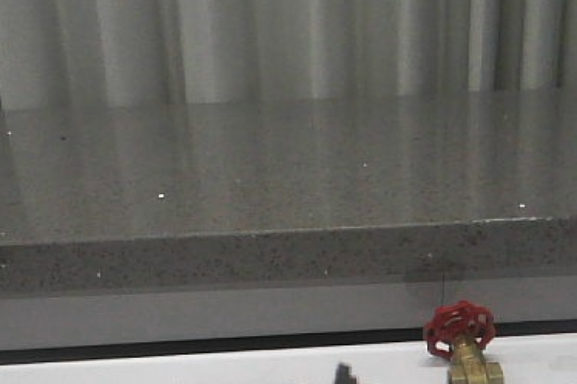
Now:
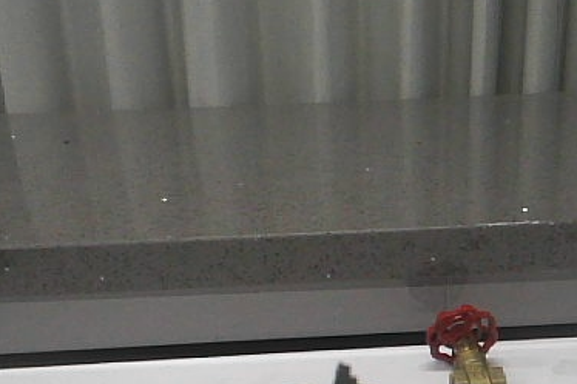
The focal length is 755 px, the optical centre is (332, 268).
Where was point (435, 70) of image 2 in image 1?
[433, 66]
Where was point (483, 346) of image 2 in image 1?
[480, 342]
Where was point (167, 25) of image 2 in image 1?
[164, 21]
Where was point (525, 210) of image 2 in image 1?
[522, 206]
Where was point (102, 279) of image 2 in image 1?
[99, 276]
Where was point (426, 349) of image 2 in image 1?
[423, 345]
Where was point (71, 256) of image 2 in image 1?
[68, 253]
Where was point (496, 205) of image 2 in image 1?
[493, 201]
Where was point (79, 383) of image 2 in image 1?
[76, 379]
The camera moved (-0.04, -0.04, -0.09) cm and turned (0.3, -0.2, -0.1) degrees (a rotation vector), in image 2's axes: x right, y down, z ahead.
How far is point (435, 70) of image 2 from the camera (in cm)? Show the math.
In image 1: (433, 66)
Lens distortion: small
Without the rotation = (433, 66) rotated by (-0.3, 0.2, 0.1) degrees = (436, 70)
Shift in x = 436 - 435 = 1 px, too small to triangulate
Estimated depth ≈ 119.9 cm
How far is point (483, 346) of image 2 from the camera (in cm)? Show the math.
In image 1: (480, 342)
Lens distortion: small
Without the rotation = (480, 342) rotated by (-0.3, 0.2, 0.1) degrees = (483, 346)
Shift in x = 483 - 483 = 0 px, too small to triangulate
Estimated depth ≈ 53.8 cm
